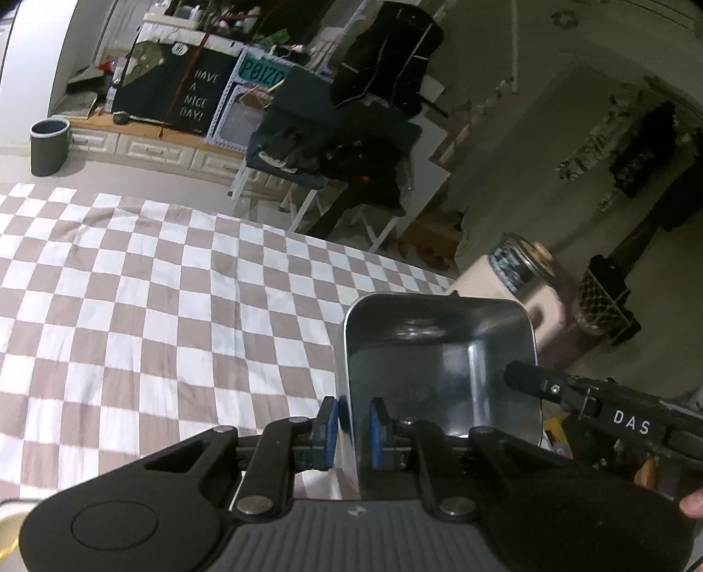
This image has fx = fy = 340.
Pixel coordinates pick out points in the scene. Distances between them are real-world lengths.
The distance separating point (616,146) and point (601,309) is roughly 97.0 centimetres.
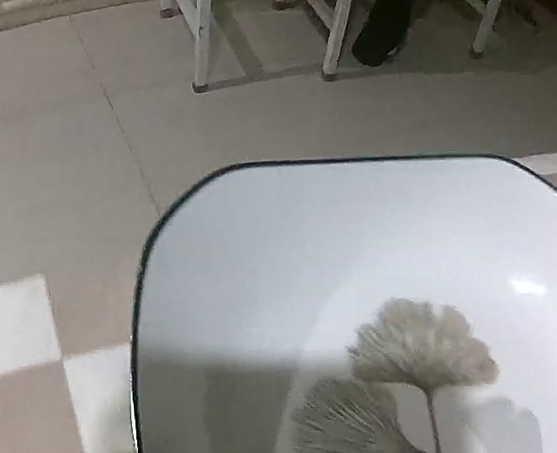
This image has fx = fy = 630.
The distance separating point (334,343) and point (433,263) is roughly 4.7 centimetres.
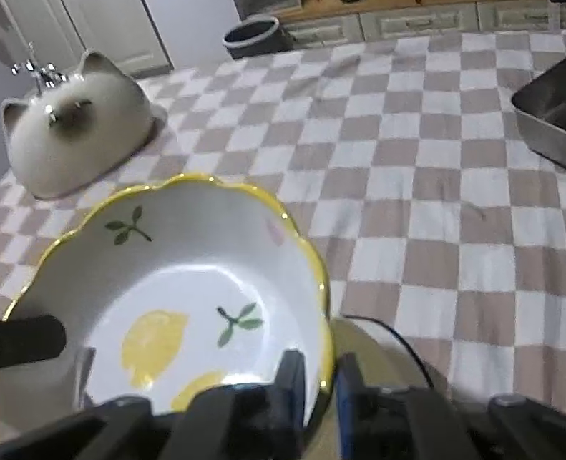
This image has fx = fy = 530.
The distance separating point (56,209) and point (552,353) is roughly 51.0 centimetres.
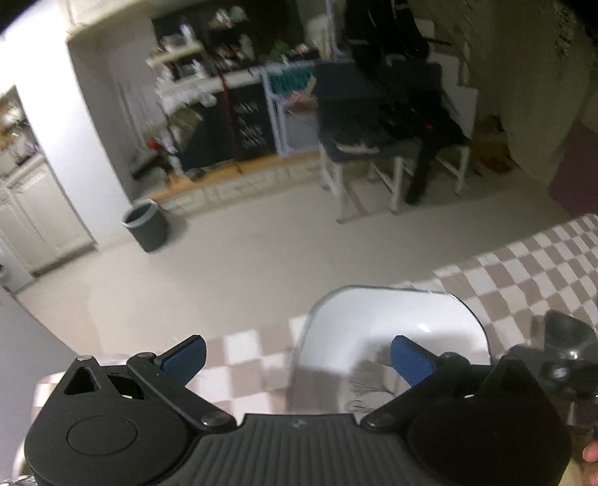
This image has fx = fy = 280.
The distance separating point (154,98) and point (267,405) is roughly 203.4 centimetres.
